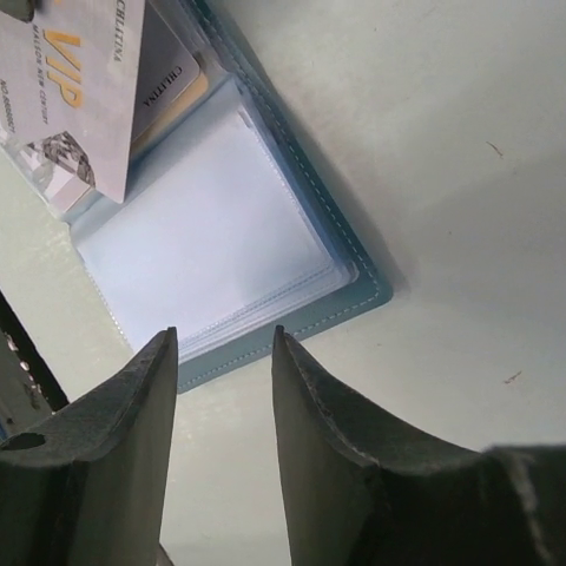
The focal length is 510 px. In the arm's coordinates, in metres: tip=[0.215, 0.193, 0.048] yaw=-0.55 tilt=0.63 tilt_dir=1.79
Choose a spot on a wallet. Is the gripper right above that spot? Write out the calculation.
Wallet: pixel (225, 256)
Where the gripper would land: (258, 303)
Offset right in the picture ≈ -0.012 m
Offset up in the picture ≈ 0.015 m
Picture right, in the arm's axes = (cos(yaw), sin(yaw)) = (cos(-0.55), sin(-0.55)) = (0.853, -0.523)
Picture up, in the arm's axes = (-sin(yaw), cos(yaw)) = (0.523, 0.853)
Move = offset right × picture right + offset up × picture up = -0.012 × (0.853, -0.523) + 0.015 × (0.523, 0.853) = (-0.002, 0.019) m
Goal = tip + move = (0.215, 0.193) + (-0.002, 0.019) = (0.213, 0.212) m
Length of the move = √((-0.002)² + 0.019²) = 0.019 m
Lined up (within 0.02 m)? 0.019 < 0.02, so yes
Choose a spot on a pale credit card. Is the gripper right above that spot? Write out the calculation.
Pale credit card: pixel (63, 58)
Where the gripper would land: (258, 303)
Offset right in the picture ≈ -0.053 m
Offset up in the picture ≈ 0.075 m
Picture right, in the arm's axes = (cos(yaw), sin(yaw)) = (cos(-0.55), sin(-0.55)) = (0.853, -0.523)
Picture up, in the arm's axes = (-sin(yaw), cos(yaw)) = (0.523, 0.853)
Move = offset right × picture right + offset up × picture up = -0.053 × (0.853, -0.523) + 0.075 × (0.523, 0.853) = (-0.006, 0.092) m
Goal = tip + move = (0.215, 0.193) + (-0.006, 0.092) = (0.209, 0.285) m
Length of the move = √((-0.006)² + 0.092²) = 0.092 m
Lined up (within 0.02 m)? 0.092 ≥ 0.02, so no
